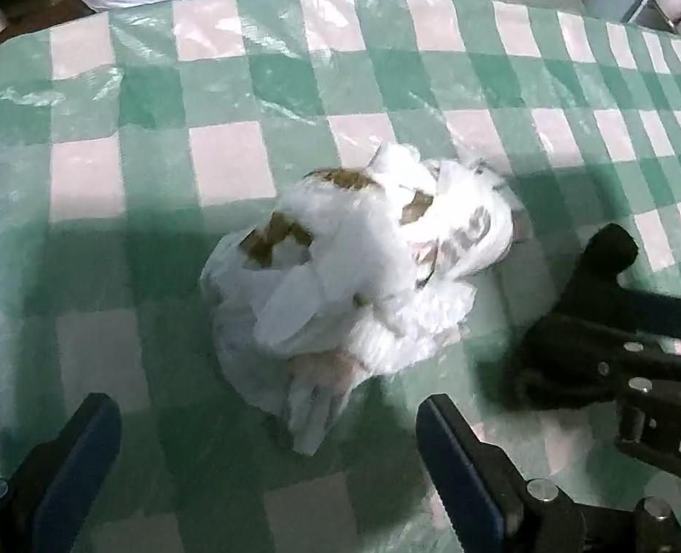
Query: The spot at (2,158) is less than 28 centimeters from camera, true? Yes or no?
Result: yes
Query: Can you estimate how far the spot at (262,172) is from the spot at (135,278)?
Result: 6.3 centimeters
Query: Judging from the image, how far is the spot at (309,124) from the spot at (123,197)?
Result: 8.1 centimeters
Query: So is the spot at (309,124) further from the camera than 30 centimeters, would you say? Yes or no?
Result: no
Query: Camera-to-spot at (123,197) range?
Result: 14.3 centimeters
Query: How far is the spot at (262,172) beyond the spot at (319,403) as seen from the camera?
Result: 2.9 centimeters
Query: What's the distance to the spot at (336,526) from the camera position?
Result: 13.5 centimeters
